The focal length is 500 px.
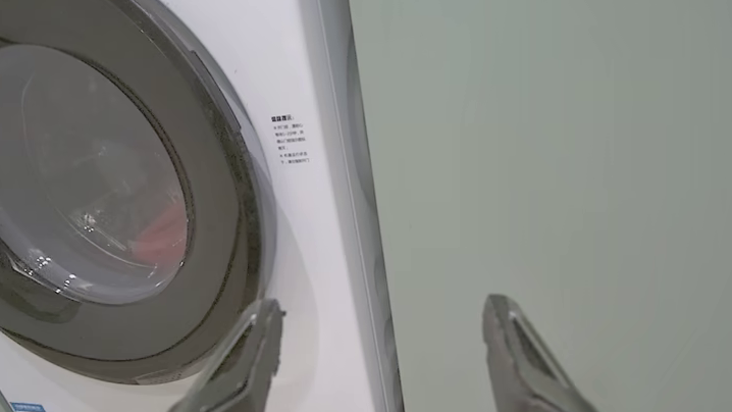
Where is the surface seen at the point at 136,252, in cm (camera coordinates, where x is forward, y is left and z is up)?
(61.5, 28.4, -5.9)

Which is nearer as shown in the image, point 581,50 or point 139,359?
point 581,50

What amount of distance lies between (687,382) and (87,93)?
2.345 ft

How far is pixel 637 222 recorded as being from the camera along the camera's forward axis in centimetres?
45.8

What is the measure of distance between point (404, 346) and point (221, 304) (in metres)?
0.211

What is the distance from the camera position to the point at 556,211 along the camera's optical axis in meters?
0.468

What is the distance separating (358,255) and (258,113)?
0.179 metres

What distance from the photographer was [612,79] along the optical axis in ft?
1.366

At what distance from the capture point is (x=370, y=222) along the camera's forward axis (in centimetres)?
53.4

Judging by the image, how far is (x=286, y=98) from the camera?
46.6 centimetres

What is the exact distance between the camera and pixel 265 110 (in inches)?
18.70

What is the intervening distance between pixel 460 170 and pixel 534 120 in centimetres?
8.0

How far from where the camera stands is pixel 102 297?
0.635 meters

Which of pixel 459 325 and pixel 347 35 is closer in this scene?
pixel 347 35

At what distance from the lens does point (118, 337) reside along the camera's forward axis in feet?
2.004

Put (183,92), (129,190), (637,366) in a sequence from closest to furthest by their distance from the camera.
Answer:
1. (183,92)
2. (637,366)
3. (129,190)

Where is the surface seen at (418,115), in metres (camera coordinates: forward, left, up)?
(0.457, -0.049, 0.081)

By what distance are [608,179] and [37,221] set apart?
26.34 inches

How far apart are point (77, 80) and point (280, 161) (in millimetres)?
233

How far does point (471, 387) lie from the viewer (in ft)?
1.866

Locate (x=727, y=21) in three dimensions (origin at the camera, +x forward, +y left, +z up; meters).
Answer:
(0.386, -0.287, 0.147)

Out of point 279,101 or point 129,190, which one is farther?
point 129,190

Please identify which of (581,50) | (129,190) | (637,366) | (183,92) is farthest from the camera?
(129,190)
